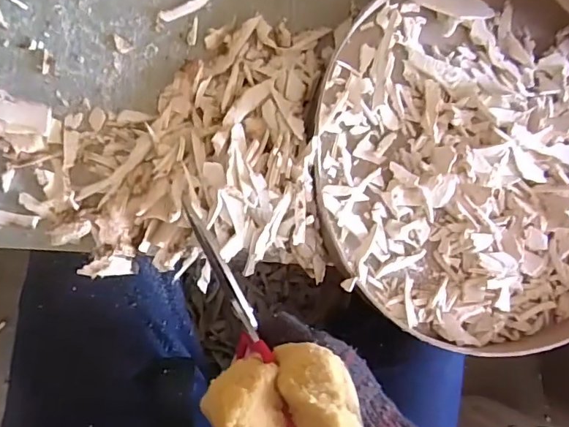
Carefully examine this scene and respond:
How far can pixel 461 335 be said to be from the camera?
1.227 ft

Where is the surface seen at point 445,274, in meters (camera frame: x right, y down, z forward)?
(0.134, 0.051, 0.394)

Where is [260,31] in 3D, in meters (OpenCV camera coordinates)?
(-0.018, -0.138, 0.387)

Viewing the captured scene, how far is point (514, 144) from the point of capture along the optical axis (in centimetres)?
38.4

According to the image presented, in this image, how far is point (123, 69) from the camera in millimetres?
379

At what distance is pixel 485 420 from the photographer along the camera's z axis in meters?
0.77

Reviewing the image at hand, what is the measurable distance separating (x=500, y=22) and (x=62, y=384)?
0.46 meters

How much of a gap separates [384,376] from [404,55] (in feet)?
0.92

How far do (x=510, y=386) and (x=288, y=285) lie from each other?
2.220 ft

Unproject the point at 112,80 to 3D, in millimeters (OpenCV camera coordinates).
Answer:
(-128, -99, 378)

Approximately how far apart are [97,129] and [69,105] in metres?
0.03

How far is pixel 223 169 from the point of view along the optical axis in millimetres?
342

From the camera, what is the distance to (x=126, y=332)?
40.7 cm

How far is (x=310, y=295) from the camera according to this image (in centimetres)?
61.0

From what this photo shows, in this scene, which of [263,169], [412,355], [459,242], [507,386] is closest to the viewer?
[263,169]

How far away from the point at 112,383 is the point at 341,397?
220mm

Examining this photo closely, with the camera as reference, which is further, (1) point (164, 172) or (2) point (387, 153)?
(2) point (387, 153)

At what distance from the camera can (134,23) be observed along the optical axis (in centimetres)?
38.0

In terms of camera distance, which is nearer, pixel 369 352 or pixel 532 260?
pixel 532 260

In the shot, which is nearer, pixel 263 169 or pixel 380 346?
pixel 263 169

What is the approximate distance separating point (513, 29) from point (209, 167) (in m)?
0.28

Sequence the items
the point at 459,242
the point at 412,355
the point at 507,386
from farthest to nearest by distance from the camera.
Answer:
the point at 507,386 → the point at 412,355 → the point at 459,242

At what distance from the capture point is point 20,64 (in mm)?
370
